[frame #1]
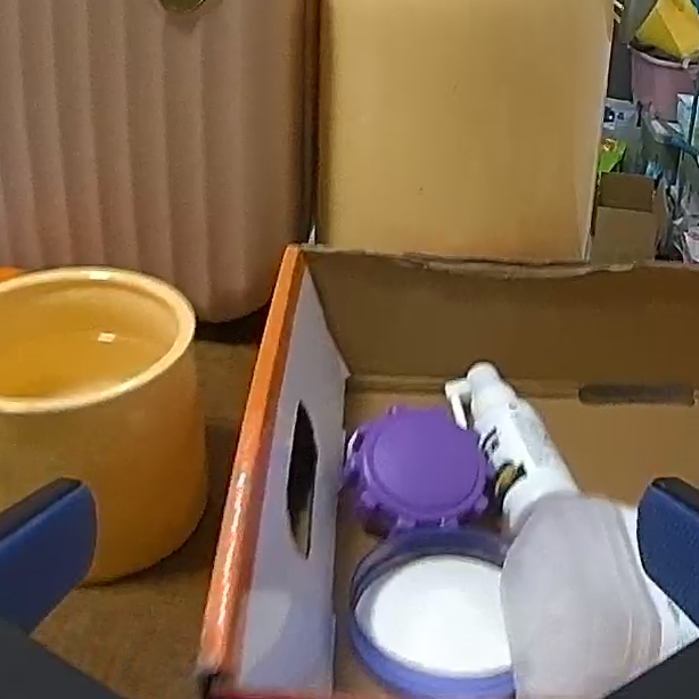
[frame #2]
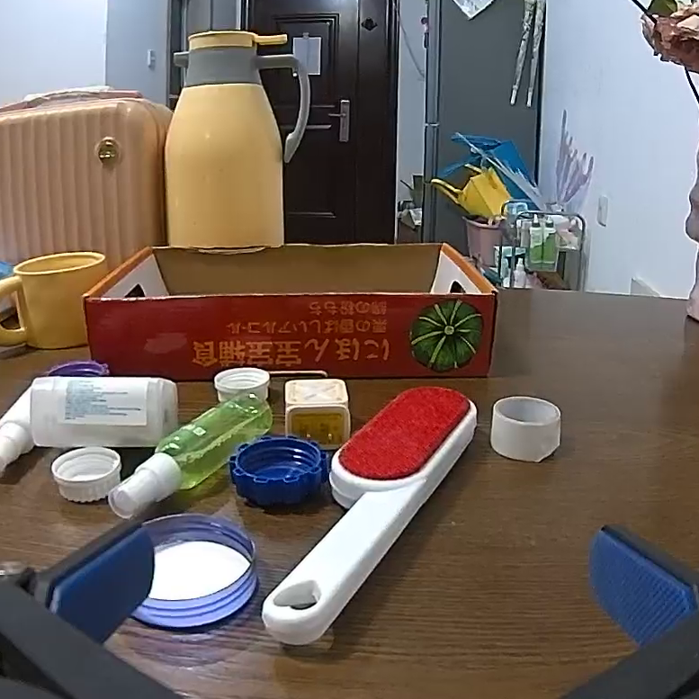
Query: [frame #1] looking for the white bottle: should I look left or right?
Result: right
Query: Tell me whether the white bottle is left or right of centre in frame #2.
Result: left
